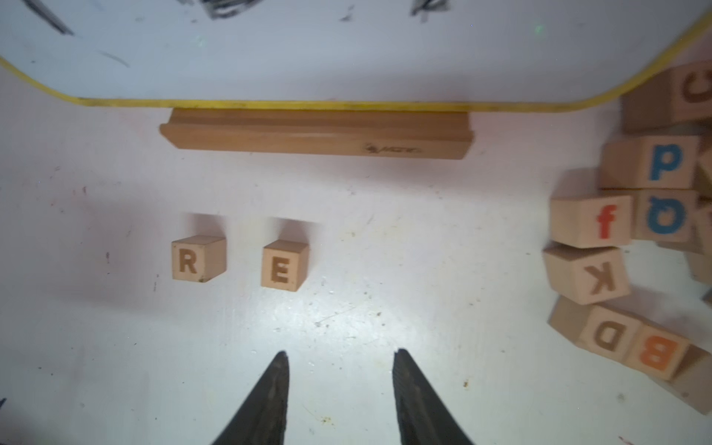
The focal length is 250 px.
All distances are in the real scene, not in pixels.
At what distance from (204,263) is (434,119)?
0.196 metres

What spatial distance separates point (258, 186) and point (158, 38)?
111 millimetres

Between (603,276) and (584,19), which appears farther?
(603,276)

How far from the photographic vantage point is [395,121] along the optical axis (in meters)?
0.150

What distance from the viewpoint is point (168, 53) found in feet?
0.442

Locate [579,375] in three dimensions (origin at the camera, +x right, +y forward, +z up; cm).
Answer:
(18.9, 20.1, -11.5)

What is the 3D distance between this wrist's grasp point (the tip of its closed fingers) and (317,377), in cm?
16.2

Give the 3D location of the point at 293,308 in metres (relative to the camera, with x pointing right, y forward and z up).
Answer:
(-0.048, 0.227, -0.073)

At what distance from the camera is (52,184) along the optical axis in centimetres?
24.7

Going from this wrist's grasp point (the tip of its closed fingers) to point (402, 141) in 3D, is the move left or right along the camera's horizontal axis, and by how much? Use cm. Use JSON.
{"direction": "right", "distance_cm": 3.3}

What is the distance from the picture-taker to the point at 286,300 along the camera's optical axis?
0.227 meters

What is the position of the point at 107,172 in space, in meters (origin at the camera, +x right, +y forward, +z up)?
(-0.227, 0.238, 0.044)

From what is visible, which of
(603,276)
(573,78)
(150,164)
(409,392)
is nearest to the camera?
(409,392)

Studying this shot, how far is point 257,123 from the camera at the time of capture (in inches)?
6.30

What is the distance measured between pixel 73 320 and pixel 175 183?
0.187 metres

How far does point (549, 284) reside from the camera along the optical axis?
0.646 ft

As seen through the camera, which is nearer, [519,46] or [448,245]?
[519,46]

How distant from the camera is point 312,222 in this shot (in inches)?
8.54

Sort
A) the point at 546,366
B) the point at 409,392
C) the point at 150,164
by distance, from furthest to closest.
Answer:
the point at 150,164 → the point at 546,366 → the point at 409,392

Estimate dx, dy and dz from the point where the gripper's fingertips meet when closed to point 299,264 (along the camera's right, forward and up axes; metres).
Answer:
(-0.037, 0.098, 0.020)

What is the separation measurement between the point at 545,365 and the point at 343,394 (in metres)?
0.172

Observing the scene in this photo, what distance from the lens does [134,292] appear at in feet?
0.814

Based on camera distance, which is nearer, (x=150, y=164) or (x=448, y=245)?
(x=448, y=245)

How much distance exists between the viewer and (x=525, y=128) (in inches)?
7.37

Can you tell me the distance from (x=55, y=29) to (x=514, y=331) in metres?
0.347

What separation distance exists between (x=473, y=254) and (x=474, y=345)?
73 millimetres

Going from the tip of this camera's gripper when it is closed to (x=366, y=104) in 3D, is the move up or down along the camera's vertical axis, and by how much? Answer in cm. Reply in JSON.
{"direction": "up", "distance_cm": 11.7}
